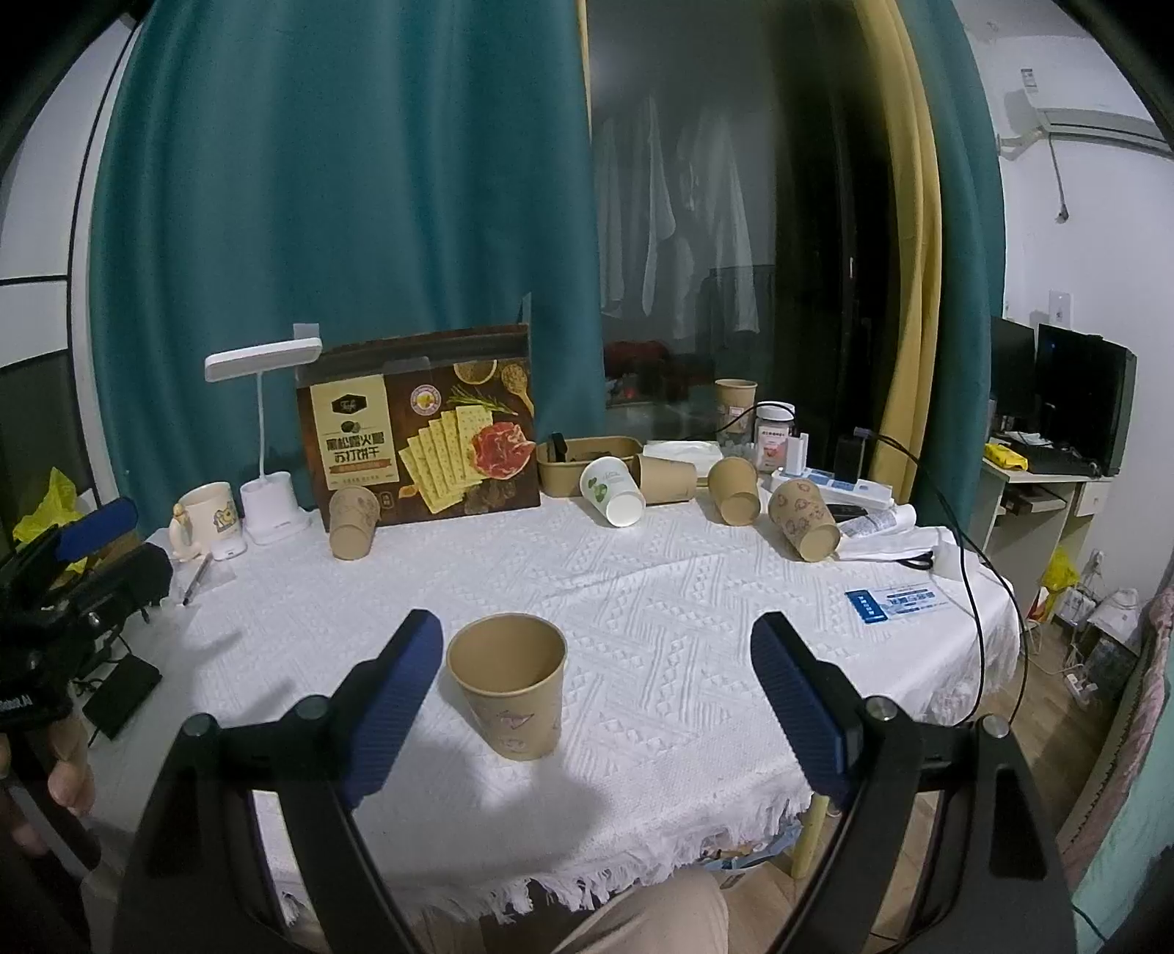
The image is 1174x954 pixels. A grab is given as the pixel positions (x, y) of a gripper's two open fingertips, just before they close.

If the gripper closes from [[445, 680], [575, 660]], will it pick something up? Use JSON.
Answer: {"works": true}

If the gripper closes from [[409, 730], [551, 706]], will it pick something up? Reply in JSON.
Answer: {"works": false, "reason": "finger_hits_object"}

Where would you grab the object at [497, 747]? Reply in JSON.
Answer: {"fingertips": [[445, 692], [579, 670]]}

